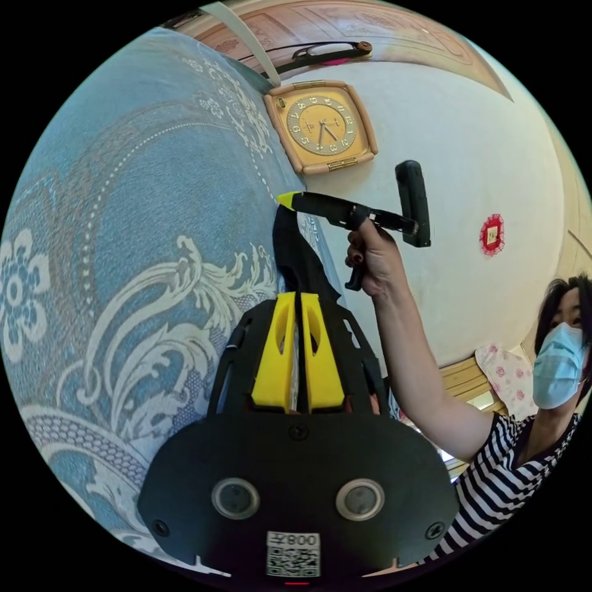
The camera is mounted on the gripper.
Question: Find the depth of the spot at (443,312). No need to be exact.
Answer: 46 in

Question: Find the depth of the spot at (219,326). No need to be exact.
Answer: 5 in

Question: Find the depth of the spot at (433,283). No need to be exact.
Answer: 40 in

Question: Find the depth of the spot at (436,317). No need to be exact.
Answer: 48 in

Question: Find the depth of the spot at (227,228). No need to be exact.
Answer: 6 in

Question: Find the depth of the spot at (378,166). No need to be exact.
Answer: 25 in

